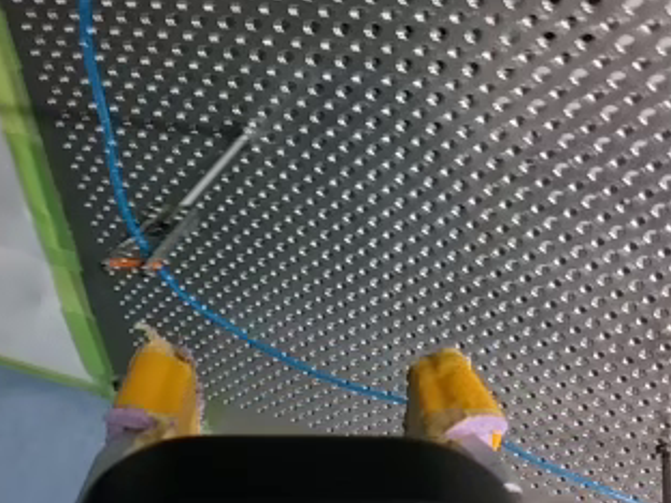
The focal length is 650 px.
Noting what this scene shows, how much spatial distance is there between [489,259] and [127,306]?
374mm

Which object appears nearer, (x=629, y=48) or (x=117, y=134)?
(x=629, y=48)

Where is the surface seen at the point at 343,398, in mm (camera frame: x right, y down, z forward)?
(7, 143, 626)

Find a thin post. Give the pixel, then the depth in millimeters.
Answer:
(222, 162), 444 millimeters

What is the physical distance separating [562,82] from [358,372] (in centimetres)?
31.7

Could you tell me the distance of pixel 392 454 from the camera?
0.278 feet

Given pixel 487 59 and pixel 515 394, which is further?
pixel 515 394

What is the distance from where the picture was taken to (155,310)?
2.108 feet

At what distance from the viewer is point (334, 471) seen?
81 mm

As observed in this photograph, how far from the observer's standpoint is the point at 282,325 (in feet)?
1.946

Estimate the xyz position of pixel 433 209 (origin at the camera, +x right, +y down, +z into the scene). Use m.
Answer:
(0.069, -0.030, 0.464)

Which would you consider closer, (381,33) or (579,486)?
(381,33)

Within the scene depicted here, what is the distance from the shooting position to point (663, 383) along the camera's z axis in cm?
49.0

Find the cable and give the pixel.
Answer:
[241, 334]

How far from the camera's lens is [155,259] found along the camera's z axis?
35.6 centimetres

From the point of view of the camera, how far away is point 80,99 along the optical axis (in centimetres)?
50.9

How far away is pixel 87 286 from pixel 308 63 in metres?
0.368

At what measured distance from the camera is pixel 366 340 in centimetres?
56.9

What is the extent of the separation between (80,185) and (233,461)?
540 millimetres
